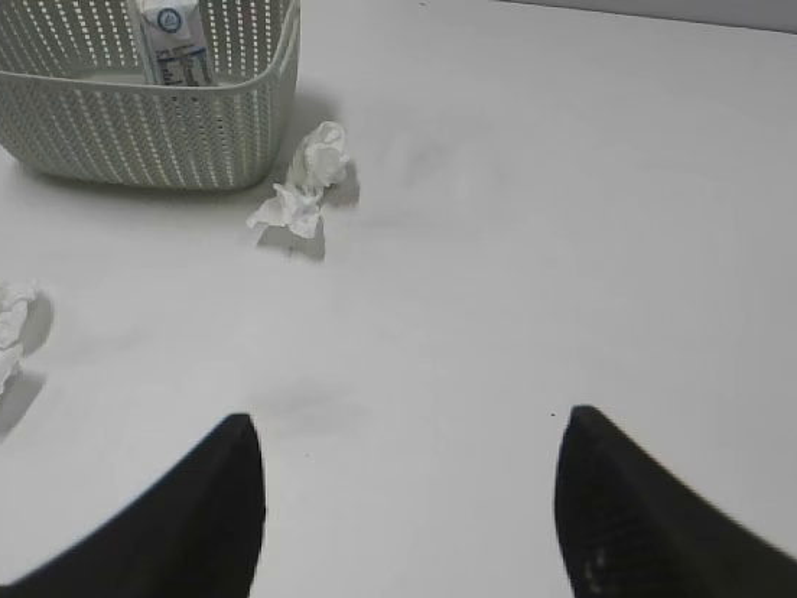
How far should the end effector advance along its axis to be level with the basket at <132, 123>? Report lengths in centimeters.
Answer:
About 33.2 cm, forward only.
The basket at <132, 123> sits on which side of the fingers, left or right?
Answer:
The answer is left.
